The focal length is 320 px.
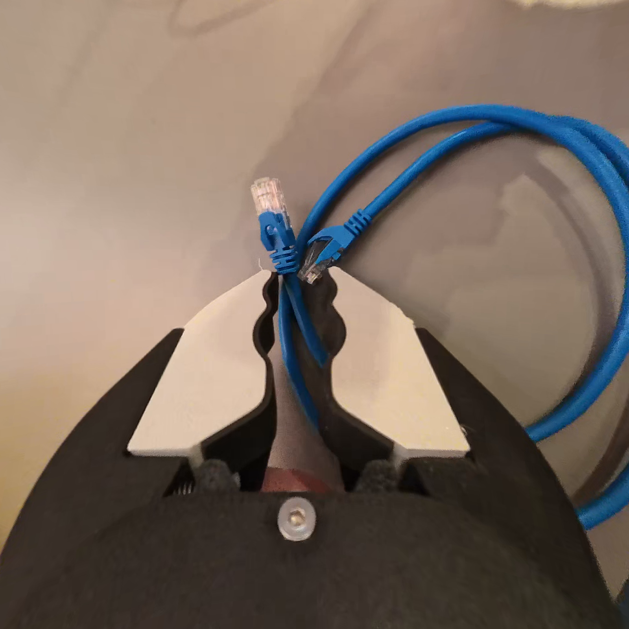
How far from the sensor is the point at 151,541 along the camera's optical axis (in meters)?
0.047

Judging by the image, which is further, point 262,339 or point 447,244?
point 447,244

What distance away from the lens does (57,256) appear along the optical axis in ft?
0.539

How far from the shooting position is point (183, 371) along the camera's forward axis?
0.079 m

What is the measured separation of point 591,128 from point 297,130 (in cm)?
12.1

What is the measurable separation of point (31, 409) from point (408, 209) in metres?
0.216

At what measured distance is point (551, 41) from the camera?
137mm

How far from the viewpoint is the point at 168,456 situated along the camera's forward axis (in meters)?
0.062

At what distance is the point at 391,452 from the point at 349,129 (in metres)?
0.142

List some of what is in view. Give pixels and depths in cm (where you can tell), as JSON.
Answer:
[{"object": "grey table", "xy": [85, 166], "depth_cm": 16.4}, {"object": "blue ethernet cord", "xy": [578, 141]}]

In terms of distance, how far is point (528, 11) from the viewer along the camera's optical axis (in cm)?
13.9

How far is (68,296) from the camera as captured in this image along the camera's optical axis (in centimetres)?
16.3

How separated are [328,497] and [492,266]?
12.4 centimetres

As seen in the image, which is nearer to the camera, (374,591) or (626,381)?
(374,591)

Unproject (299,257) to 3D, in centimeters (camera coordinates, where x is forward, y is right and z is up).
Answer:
(14.4, -0.7, 2.7)

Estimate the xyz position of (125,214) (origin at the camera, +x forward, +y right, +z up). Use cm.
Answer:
(16.0, -10.1, 5.4)

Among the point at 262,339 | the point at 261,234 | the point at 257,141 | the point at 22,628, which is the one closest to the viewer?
the point at 22,628

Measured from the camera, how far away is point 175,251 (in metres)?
0.156
